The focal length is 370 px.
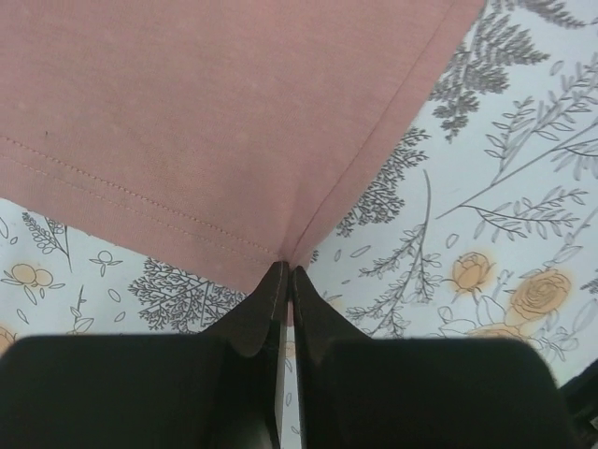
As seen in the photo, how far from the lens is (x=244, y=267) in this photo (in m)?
0.155

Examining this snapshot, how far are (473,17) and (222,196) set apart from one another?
0.104 metres

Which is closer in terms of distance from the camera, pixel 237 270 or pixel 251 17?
pixel 251 17

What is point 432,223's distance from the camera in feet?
0.493

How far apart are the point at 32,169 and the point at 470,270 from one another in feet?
0.596

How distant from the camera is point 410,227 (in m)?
0.151

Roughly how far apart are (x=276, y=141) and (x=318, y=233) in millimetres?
41

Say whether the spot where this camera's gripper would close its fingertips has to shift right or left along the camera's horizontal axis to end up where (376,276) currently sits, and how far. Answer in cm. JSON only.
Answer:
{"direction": "right", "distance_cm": 3.9}

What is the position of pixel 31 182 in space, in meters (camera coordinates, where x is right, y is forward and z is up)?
(-0.097, 0.135, 0.017)

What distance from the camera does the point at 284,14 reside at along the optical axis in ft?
0.373

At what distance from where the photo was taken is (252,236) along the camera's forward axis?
14.8 cm

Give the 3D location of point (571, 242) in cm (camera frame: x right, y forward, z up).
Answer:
(12.2, 15.8, -0.6)

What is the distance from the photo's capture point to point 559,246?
158 millimetres

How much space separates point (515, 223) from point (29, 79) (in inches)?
7.44

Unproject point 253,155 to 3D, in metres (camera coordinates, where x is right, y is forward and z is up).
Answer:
(-0.014, 0.133, 0.026)

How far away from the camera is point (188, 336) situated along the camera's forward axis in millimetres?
34

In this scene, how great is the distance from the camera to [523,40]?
120 millimetres

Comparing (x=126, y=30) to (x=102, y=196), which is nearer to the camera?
(x=126, y=30)

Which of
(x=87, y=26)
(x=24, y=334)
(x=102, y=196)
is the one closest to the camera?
(x=87, y=26)

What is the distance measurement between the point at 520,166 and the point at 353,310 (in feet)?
0.299

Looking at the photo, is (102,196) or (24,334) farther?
(24,334)

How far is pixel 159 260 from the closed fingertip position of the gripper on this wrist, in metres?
0.054

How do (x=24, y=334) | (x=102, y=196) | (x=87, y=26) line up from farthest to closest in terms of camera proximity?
(x=24, y=334) → (x=102, y=196) → (x=87, y=26)

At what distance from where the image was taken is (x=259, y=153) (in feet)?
0.437

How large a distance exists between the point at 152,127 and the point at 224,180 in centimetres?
3.1

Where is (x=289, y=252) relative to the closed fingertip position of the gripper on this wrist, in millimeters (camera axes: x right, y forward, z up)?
(0, 3, 8)

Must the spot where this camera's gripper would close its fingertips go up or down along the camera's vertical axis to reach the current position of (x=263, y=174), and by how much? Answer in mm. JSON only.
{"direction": "up", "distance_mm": 38}
